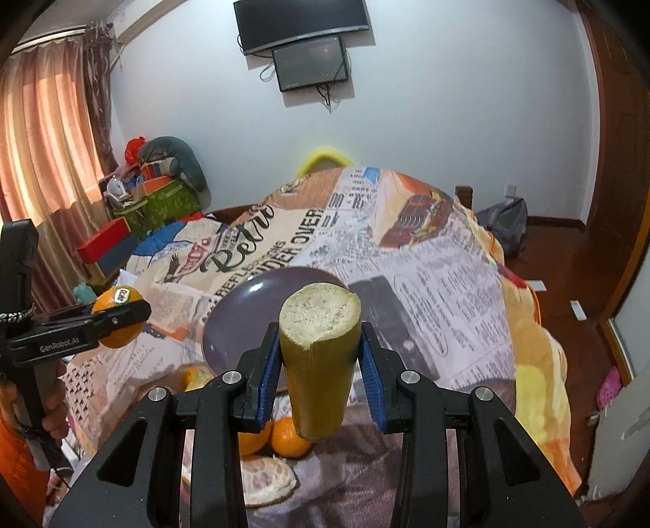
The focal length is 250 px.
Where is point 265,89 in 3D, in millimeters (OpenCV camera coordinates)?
(-311, -1081, 1202)

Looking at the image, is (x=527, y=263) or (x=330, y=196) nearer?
(x=330, y=196)

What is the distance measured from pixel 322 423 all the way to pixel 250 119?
5.386ft

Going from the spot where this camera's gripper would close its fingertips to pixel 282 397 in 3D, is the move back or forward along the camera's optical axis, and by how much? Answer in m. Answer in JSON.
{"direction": "forward", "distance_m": 0.095}

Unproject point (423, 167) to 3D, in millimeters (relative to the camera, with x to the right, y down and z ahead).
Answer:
(647, -623, 1344)

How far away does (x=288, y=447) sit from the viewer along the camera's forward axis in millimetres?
164

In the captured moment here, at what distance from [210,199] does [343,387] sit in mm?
1900

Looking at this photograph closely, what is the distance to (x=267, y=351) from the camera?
92mm

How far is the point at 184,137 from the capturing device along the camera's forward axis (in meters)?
1.44

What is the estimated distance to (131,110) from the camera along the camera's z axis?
1.31 m

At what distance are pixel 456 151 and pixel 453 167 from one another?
10.5cm

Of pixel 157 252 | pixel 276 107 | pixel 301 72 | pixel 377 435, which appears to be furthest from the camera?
pixel 276 107

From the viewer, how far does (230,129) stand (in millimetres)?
1387

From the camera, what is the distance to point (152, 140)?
4.373ft

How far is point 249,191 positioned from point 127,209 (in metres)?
0.89

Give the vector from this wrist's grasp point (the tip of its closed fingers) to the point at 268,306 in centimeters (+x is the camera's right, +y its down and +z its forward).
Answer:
(-6.7, 1.3, 20.2)

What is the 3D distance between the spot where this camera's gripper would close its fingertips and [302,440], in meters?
0.11

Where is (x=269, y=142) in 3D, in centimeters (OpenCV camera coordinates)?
(-29.7, -79.6, 141.4)

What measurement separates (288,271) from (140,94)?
82.65 inches

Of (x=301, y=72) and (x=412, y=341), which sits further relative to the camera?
(x=301, y=72)

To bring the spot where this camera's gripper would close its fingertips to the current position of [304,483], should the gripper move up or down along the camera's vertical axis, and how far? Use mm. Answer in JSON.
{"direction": "down", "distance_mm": 137}

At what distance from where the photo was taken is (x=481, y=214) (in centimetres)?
118.5

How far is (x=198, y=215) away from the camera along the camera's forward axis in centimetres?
110.6

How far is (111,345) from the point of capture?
157 mm

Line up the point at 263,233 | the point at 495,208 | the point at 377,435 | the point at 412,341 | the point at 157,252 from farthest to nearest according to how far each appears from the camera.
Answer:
the point at 495,208
the point at 157,252
the point at 263,233
the point at 412,341
the point at 377,435

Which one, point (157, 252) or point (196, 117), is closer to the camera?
point (157, 252)

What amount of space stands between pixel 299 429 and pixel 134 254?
113.0 centimetres
